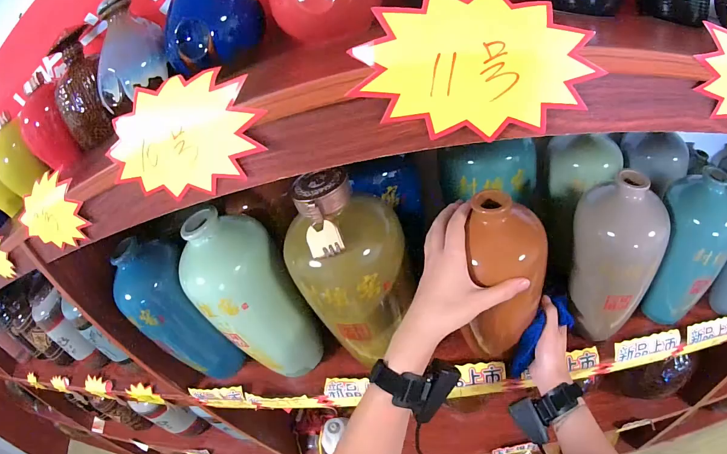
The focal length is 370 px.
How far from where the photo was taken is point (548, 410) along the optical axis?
0.384 metres

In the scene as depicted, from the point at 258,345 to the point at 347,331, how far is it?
0.158m

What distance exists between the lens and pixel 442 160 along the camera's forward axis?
0.504 meters

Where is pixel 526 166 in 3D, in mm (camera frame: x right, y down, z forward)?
(216, -88, 465)

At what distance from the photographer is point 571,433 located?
1.121 ft

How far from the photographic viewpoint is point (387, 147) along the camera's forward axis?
26.0 cm

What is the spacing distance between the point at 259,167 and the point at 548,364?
1.313ft

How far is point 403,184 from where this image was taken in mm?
511

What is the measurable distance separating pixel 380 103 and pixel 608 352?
52.1 centimetres

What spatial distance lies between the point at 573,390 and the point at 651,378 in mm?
525

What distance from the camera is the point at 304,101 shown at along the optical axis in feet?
0.756

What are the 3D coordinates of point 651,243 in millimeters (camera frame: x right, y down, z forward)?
(327, 9, 335)

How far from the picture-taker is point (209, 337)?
554 millimetres

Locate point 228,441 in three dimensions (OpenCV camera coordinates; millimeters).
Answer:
(-468, 657, 995)

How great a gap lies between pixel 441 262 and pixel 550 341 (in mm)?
196

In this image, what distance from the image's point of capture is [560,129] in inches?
9.00

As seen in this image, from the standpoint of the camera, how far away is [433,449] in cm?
96.4
